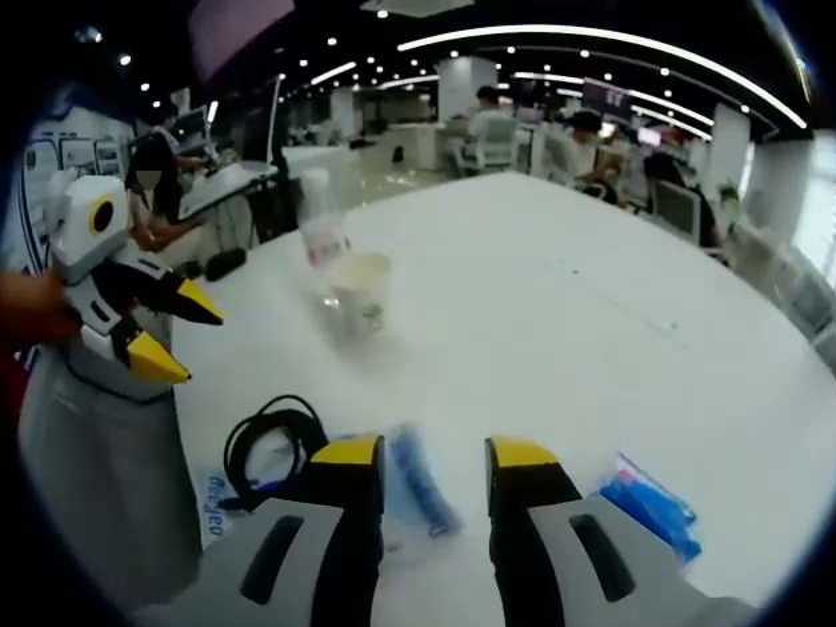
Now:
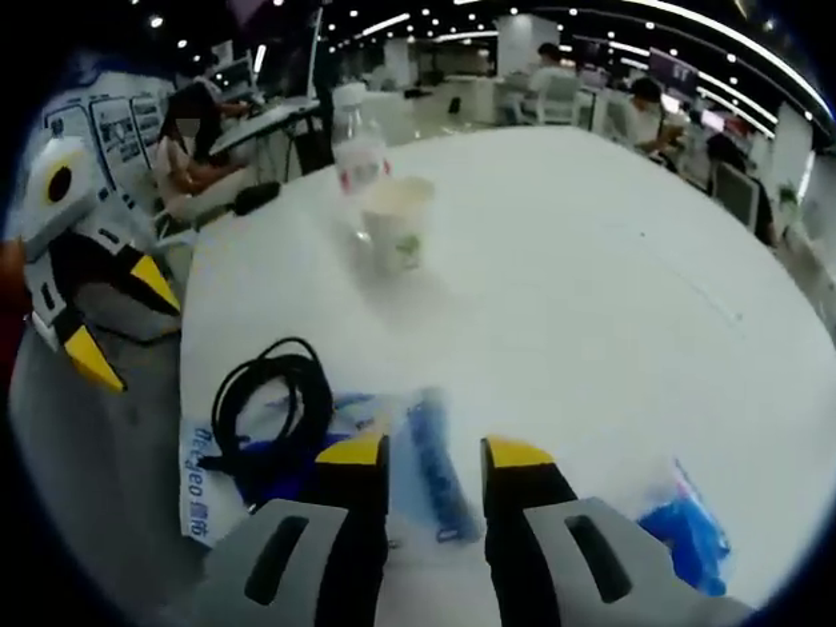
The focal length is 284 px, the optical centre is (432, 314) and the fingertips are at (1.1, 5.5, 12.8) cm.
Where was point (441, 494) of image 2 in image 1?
[427, 502]
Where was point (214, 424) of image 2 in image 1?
[227, 471]
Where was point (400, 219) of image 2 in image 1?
[365, 292]
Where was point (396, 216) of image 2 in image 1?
[362, 290]
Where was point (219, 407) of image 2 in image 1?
[226, 457]
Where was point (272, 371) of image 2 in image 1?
[272, 423]
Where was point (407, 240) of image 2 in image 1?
[371, 309]
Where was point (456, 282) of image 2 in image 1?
[415, 337]
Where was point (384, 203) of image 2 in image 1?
[350, 278]
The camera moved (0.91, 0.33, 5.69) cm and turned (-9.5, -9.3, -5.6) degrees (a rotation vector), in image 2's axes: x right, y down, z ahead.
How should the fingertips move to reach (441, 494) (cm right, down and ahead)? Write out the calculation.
In image 1: (427, 502)
Lens distortion: too large to triangulate
Depth ≈ 14.5 cm
Right of the camera ≈ 0.5 cm
Down from the camera ≈ 10.7 cm
Offset = (right, down, depth) - fingertips = (0.5, 10.7, 14.5) - (1.1, 5.5, 12.8) = (-0.6, 5.2, 1.7) cm
Would closing now pinch that exact spot? no
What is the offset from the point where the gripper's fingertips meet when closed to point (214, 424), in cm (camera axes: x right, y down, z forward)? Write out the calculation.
In image 1: (227, 471)
Lens distortion: too large to triangulate
Depth ≈ 15.4 cm
Right of the camera ≈ -16.4 cm
Down from the camera ≈ 8.3 cm
Offset = (right, down, depth) - fingertips = (-16.4, 8.3, 15.4) - (1.1, 5.5, 12.8) = (-17.5, 2.8, 2.6) cm
Would closing now pinch that exact spot? no
